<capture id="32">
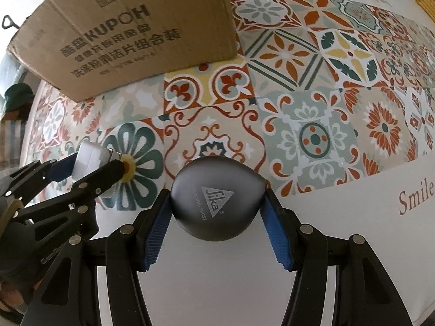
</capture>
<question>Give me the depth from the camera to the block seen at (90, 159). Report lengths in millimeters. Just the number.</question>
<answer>134</answer>
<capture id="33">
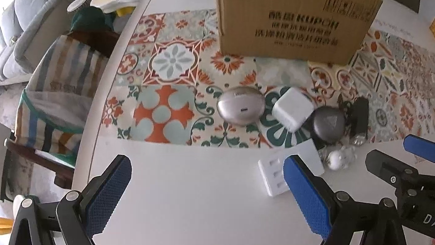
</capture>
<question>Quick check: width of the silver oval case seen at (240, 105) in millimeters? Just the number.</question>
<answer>61</answer>
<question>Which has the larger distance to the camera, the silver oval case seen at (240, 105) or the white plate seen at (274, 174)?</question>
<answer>silver oval case</answer>
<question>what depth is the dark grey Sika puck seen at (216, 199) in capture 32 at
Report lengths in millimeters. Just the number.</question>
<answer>102</answer>
